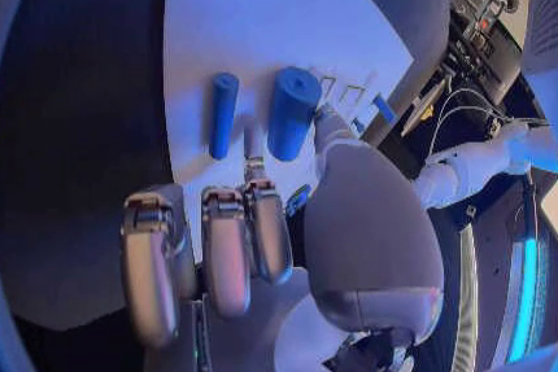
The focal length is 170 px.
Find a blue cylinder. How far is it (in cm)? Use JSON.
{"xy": [225, 86], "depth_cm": 8.5}
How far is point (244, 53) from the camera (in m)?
0.094
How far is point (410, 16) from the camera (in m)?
0.169
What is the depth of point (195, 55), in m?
0.075
